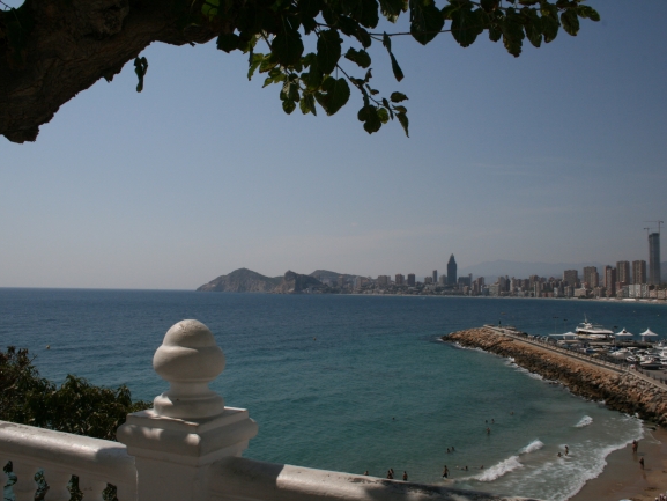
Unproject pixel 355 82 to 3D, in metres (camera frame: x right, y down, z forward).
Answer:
(0.10, -0.76, 2.38)

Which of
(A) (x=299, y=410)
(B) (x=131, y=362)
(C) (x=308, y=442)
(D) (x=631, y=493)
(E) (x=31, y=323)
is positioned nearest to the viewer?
(D) (x=631, y=493)

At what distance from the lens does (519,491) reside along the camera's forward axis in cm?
1899

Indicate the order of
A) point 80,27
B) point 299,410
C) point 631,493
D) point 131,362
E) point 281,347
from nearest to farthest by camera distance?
point 80,27
point 631,493
point 299,410
point 131,362
point 281,347

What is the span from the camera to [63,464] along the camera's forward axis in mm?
2512

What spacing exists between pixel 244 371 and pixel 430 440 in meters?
21.3

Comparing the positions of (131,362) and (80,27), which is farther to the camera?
(131,362)

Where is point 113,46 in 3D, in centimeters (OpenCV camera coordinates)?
(-91, -85, 217)

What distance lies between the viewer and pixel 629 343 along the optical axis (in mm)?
61445

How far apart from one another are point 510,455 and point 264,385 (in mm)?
19360

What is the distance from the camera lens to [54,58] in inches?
81.7

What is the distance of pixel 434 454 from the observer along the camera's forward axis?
79.8ft

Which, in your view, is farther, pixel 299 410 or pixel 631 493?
pixel 299 410

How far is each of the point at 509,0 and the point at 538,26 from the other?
16cm

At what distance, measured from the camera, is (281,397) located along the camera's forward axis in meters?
34.6

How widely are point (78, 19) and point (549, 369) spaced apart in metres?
49.0

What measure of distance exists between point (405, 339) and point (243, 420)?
71.8 m

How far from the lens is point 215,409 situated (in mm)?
2097

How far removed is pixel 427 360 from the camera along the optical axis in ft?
174

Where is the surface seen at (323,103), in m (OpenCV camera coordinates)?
(-0.05, -0.69, 2.46)

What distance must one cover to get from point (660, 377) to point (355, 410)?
73.7ft

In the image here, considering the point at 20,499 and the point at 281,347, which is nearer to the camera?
the point at 20,499

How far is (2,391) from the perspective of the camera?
10148 mm
